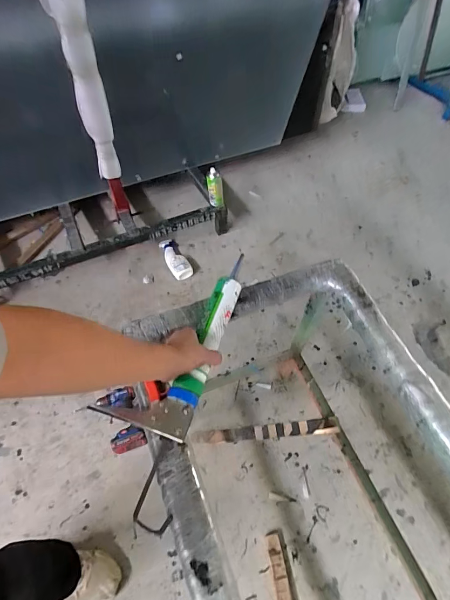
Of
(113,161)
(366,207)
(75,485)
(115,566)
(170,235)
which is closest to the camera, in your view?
(115,566)

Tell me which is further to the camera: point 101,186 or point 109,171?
point 101,186

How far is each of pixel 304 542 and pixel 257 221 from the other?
1.447 metres

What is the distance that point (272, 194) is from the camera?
2019mm

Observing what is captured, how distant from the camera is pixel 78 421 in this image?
1.349 m

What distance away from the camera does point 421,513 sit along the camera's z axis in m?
1.230

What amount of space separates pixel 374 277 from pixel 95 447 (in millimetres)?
1455

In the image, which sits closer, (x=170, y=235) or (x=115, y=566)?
(x=115, y=566)

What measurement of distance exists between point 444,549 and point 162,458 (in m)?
1.185

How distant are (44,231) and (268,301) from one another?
1.650 m

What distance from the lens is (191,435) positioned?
4.257 ft

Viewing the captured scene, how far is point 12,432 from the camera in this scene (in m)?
1.333

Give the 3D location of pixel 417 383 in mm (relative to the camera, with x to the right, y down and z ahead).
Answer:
(359, 157, 657)

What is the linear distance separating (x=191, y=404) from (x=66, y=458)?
3.124 ft

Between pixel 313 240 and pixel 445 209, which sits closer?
pixel 313 240

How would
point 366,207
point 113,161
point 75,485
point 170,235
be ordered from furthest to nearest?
point 366,207 → point 170,235 → point 113,161 → point 75,485

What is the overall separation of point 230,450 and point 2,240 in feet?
5.279

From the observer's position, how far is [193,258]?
1.710 metres

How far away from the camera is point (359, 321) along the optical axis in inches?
29.40

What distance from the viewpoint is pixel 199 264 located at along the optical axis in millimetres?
1706

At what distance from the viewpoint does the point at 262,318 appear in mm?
1600

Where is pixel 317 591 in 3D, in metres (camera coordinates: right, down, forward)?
(0.288, 0.906, 1.094)

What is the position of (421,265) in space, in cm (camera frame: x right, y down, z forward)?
(102.4, -18.2, 183.9)
